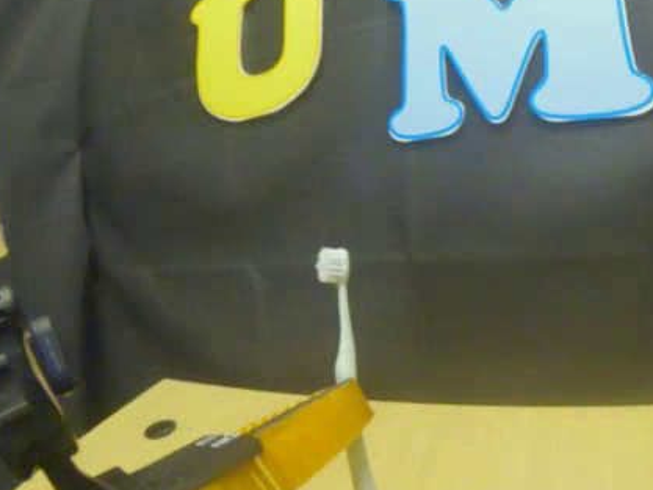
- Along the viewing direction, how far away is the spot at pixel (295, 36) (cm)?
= 82.4
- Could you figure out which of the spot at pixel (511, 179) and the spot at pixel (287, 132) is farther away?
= spot at pixel (287, 132)
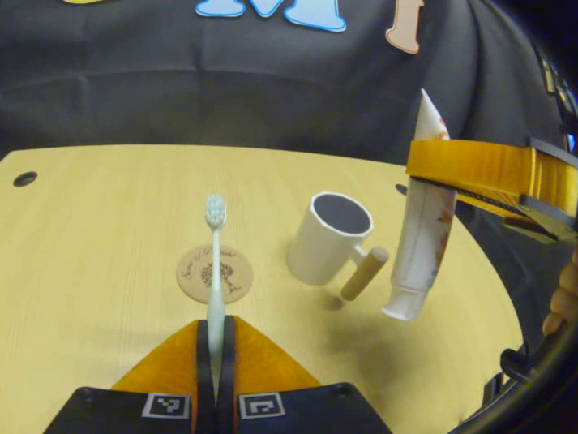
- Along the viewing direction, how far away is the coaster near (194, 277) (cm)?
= 30.8
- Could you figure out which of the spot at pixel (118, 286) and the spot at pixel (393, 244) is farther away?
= spot at pixel (393, 244)
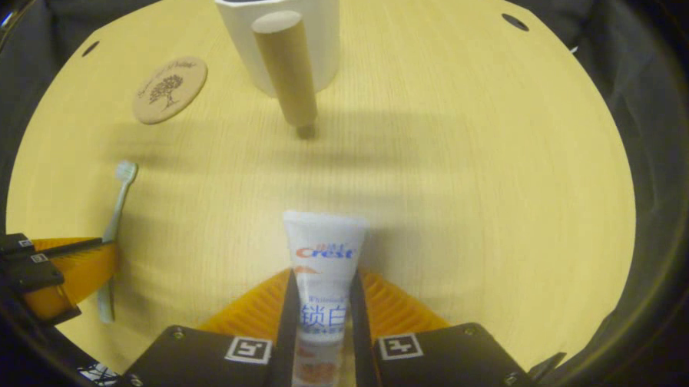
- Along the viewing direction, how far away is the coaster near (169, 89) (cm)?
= 17.6
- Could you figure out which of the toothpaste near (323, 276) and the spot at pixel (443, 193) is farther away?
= spot at pixel (443, 193)
